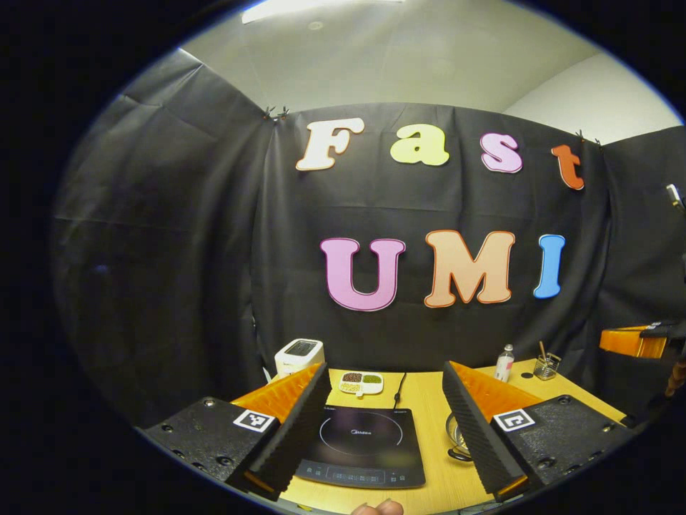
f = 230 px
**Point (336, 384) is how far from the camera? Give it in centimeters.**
About 70.6cm.

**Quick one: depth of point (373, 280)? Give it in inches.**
About 31.2in.

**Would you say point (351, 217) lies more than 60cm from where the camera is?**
Yes.

